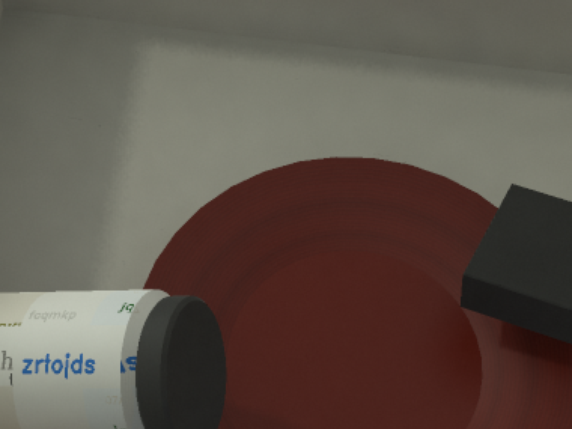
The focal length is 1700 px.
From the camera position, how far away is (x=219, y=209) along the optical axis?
89.5 cm

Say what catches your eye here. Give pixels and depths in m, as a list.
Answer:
- plate [365, 369]: 0.870 m
- box [542, 264]: 0.842 m
- jar [66, 375]: 0.755 m

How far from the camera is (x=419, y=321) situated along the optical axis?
885 mm

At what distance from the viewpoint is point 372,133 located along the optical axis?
0.944 m

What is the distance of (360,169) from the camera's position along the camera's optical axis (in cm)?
91.1

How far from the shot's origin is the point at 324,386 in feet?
2.835

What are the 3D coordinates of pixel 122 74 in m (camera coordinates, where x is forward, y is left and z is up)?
(0.955, 0.092, 0.079)

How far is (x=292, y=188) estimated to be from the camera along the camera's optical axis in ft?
2.971

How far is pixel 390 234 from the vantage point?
90.5cm

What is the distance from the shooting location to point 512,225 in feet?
2.825
